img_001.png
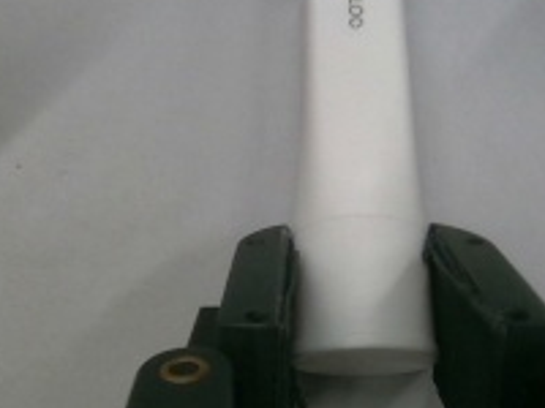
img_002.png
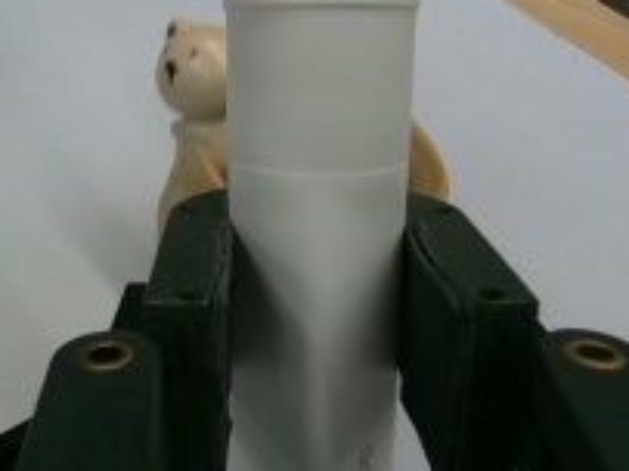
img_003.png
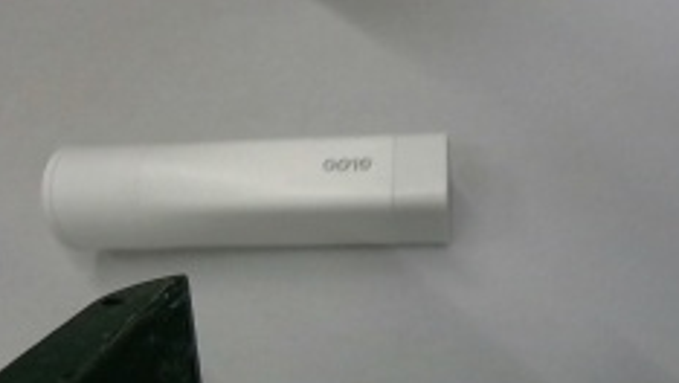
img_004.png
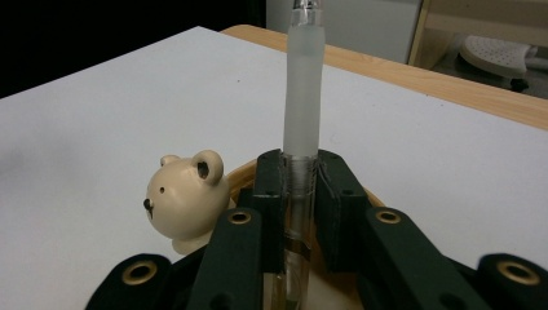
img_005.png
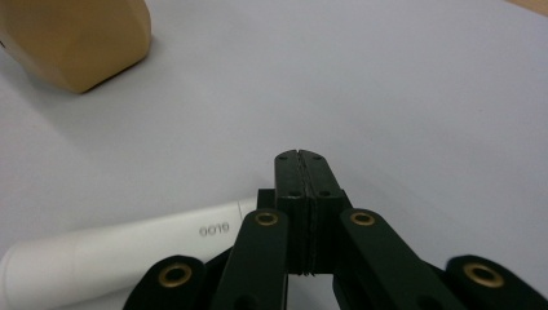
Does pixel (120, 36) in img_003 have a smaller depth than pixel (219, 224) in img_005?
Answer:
No
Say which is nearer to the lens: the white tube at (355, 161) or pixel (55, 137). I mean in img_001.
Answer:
white tube at (355, 161)
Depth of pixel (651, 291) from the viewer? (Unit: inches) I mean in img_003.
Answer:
5.0
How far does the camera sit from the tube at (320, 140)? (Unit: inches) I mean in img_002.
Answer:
3.3
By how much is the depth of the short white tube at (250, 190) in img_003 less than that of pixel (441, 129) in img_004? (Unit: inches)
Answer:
4.1
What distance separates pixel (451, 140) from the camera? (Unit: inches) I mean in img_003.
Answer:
6.3
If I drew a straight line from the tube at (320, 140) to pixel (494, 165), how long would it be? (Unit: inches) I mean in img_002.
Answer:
9.6
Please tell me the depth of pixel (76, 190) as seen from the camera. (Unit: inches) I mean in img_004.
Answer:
8.9
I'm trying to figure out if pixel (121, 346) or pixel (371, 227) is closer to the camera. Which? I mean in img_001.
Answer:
pixel (371, 227)
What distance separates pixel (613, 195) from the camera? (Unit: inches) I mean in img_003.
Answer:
5.6
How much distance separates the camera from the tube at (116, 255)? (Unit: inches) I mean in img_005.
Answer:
3.4
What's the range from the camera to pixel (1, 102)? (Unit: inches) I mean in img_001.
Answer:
5.2
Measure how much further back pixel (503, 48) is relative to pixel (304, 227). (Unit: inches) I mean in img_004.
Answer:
55.2
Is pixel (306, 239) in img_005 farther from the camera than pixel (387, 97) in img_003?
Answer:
No
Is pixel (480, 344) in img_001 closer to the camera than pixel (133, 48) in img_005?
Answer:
Yes
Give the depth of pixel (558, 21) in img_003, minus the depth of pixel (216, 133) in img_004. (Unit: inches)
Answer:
-3.7
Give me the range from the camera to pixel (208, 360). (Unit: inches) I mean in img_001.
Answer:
2.6
